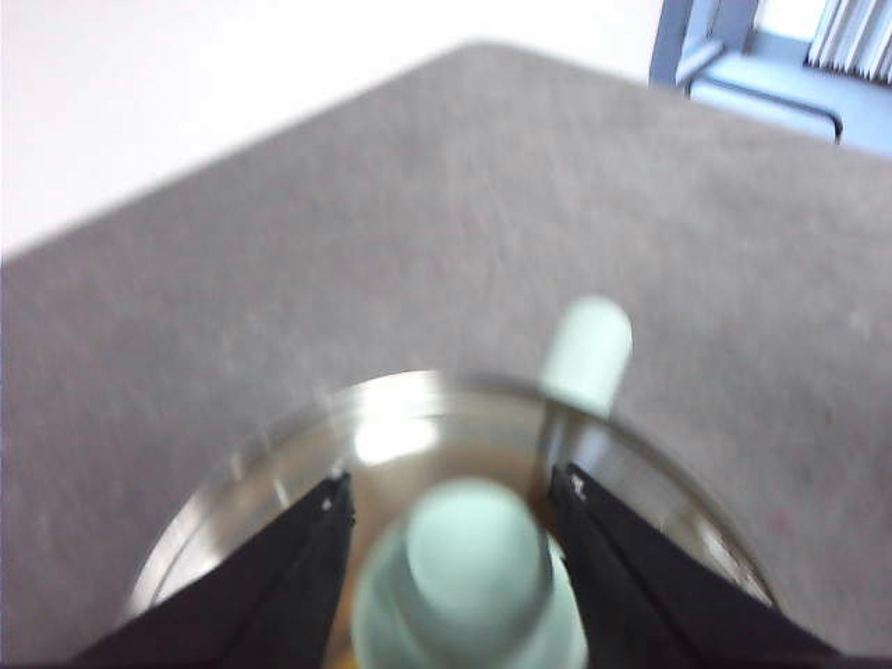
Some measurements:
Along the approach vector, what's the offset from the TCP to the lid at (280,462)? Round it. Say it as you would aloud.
Six centimetres.
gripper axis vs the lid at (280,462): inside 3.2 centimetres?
No.
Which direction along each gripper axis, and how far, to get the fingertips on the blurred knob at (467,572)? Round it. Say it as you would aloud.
Zero centimetres to the right, one centimetre down and one centimetre back.
